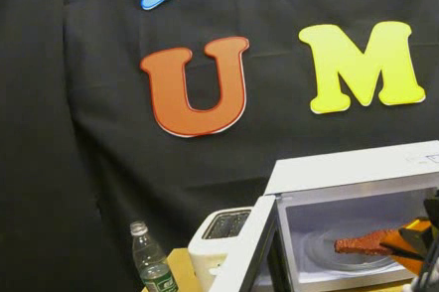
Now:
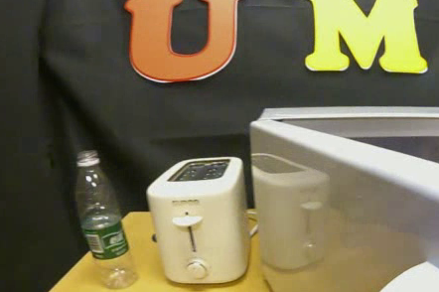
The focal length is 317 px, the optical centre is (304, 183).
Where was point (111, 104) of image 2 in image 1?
[145, 158]
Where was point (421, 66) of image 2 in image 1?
[419, 94]
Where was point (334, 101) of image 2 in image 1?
[340, 143]
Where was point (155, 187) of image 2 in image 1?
[192, 245]
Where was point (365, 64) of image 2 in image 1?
[366, 100]
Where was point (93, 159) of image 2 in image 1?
[141, 227]
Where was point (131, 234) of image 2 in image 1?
[177, 272]
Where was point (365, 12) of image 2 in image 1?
[361, 48]
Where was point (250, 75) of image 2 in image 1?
[263, 124]
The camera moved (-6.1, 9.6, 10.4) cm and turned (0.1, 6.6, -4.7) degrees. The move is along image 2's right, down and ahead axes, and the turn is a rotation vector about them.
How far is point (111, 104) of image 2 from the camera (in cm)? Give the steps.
Same point in image 1: (145, 158)
Lens distortion: too large to triangulate
Depth: about 62.5 cm
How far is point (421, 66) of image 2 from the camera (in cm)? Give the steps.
Same point in image 1: (419, 94)
Lens distortion: too large to triangulate
Depth: about 76.7 cm
